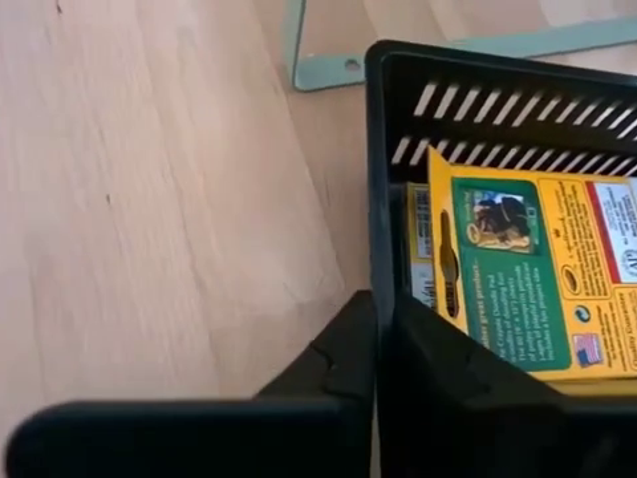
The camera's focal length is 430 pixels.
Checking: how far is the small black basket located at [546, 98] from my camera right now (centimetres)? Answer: Maybe 12.7 cm.
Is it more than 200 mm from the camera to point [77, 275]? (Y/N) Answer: N
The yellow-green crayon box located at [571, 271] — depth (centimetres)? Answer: Looks like 13.6 cm.
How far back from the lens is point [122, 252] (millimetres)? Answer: I'd estimate 142 mm.
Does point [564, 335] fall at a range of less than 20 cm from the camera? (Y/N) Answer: Y
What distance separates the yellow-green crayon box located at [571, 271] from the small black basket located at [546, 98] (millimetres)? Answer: Roughly 56 mm.
